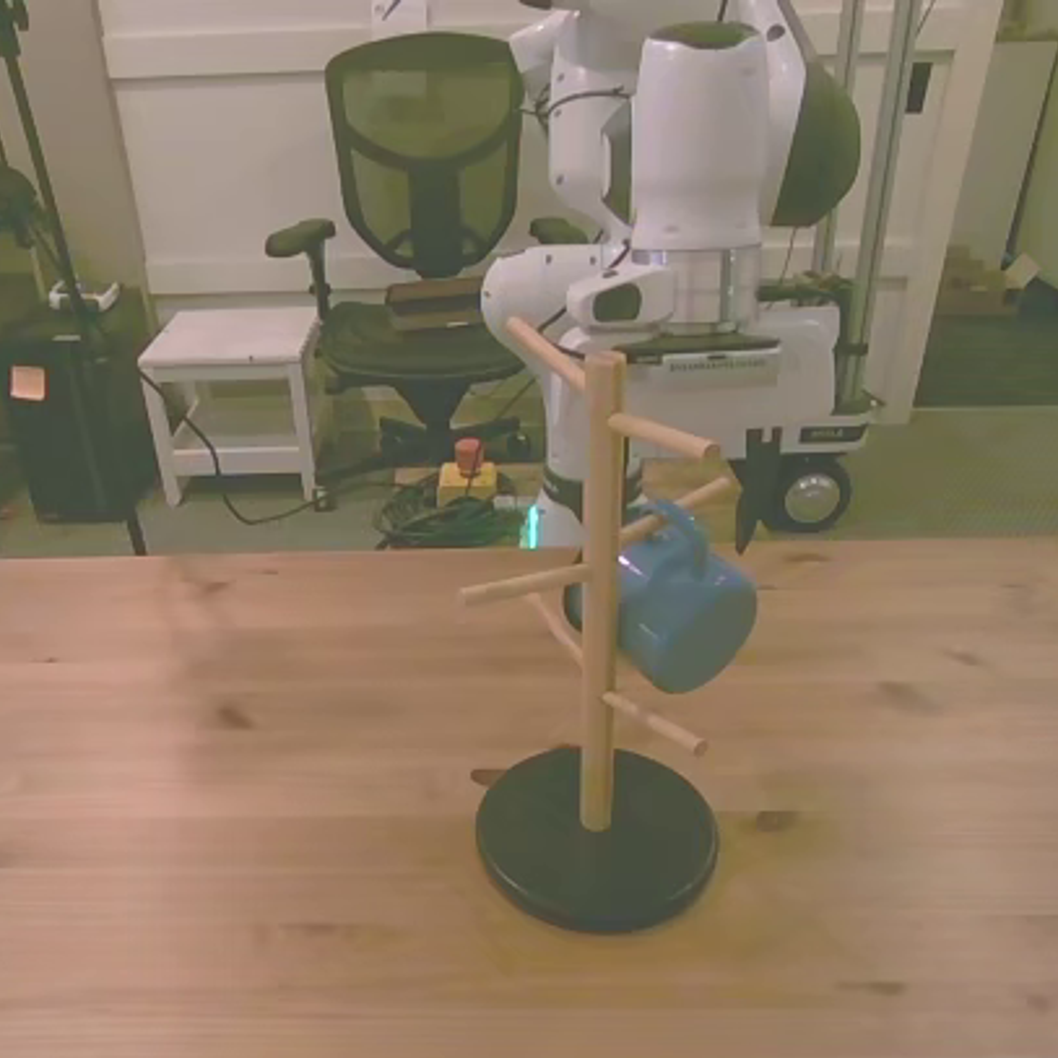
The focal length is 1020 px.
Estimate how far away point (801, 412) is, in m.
0.720
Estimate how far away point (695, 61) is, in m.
0.613
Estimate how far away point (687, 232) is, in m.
0.651
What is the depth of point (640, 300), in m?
0.672
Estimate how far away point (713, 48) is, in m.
0.610
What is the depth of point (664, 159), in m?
0.640
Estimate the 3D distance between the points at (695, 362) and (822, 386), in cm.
9.1
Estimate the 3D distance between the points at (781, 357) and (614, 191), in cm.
16.4
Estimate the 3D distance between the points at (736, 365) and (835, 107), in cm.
18.5
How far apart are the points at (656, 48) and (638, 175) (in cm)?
7.3
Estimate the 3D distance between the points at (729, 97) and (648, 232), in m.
0.090
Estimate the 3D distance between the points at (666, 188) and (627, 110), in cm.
9.1
